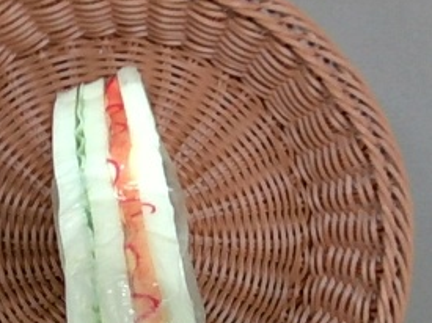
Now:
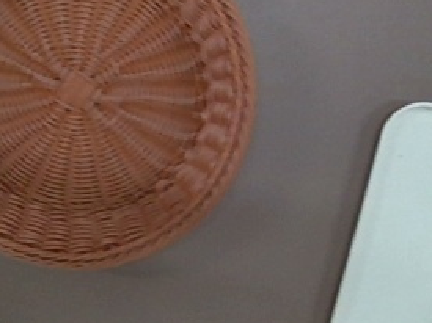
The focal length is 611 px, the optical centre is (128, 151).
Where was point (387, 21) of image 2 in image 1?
out of view
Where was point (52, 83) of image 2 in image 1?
hidden
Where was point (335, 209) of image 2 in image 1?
out of view
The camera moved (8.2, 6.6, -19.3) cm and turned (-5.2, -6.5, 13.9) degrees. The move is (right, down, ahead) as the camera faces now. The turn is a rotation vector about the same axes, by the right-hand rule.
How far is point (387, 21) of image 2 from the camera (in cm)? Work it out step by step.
Match in image 1: out of view, so can't triangulate
Depth ≈ 52.2 cm
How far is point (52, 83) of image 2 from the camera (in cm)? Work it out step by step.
Match in image 1: hidden, so can't triangulate
Depth ≈ 53.0 cm
